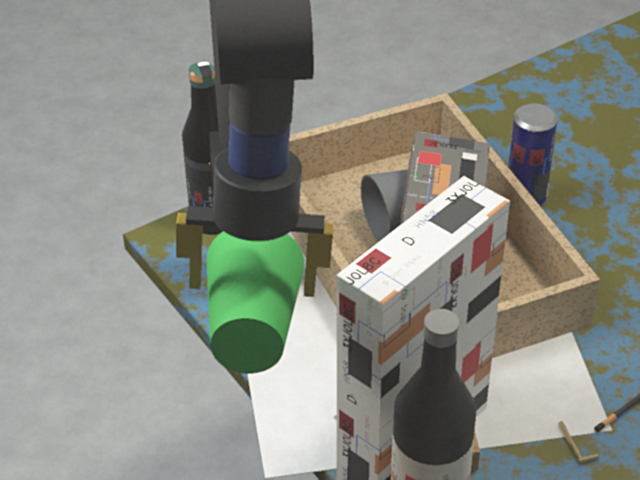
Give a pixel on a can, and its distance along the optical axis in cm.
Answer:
(533, 148), 167.9 cm

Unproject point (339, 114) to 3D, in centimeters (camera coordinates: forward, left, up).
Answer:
(327.6, -4.6, 29.8)

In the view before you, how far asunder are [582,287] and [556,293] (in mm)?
34

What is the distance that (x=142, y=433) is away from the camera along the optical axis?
2569 millimetres

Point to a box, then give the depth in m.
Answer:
[394, 310], 1.230 m

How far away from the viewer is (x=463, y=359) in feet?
4.595

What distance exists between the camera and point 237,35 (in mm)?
1003

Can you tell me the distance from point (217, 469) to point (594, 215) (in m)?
1.031

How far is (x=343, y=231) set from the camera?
1.720 meters

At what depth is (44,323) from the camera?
2.779 m

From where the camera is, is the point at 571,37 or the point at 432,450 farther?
the point at 571,37

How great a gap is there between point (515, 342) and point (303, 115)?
70.02 inches

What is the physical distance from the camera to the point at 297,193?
1103mm

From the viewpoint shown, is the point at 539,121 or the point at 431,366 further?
the point at 539,121

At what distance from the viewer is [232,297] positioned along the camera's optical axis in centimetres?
114.5

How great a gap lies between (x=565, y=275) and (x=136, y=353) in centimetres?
130.0

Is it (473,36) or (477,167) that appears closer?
(477,167)

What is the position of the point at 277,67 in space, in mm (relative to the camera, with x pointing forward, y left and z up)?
(1016, 31, 127)

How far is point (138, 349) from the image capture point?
2725 millimetres
